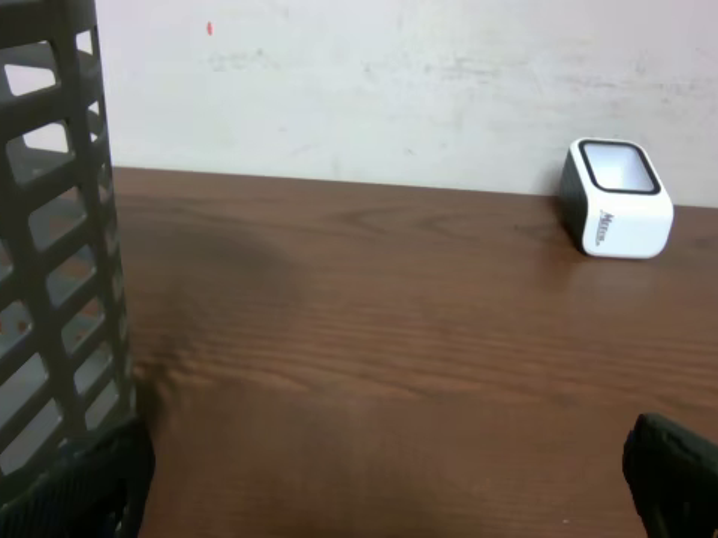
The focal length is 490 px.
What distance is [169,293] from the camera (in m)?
0.40

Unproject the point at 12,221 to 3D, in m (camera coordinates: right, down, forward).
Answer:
(-0.107, -0.015, 0.157)

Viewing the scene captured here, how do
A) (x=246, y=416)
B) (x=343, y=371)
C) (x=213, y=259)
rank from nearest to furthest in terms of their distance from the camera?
(x=246, y=416)
(x=343, y=371)
(x=213, y=259)

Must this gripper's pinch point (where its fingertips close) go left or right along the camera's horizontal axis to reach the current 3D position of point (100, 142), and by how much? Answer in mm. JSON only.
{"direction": "left", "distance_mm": 101}

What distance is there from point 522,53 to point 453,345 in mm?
340

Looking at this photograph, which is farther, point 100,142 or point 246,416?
point 246,416

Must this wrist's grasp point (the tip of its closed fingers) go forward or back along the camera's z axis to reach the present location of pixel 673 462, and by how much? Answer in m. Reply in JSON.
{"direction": "back", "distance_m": 0.021}

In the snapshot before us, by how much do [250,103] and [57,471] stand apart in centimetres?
53.2

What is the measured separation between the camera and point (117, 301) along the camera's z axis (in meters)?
0.23

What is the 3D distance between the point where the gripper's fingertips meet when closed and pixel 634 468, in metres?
0.05

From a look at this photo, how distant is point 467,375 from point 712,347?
0.21 metres

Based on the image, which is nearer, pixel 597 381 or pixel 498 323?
pixel 597 381

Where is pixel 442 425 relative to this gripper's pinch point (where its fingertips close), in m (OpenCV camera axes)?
(0.047, 0.063, 0.203)

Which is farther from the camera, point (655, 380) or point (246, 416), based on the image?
point (655, 380)

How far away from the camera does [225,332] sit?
0.36 metres

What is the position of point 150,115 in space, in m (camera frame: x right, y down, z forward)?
(-0.238, -0.176, 0.570)

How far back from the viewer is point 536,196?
58.8 cm

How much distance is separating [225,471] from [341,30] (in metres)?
0.44

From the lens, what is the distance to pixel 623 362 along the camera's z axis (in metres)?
0.35

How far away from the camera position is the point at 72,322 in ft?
0.72

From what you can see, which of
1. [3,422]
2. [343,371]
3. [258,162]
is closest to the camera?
[3,422]

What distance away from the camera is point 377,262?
447 mm

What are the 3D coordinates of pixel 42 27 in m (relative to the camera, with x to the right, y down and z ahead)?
(-0.092, -0.070, 0.146)

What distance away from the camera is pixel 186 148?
0.59 metres

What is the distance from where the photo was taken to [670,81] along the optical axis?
510 mm

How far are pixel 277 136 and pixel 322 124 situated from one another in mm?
55

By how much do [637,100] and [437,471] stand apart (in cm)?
47.6
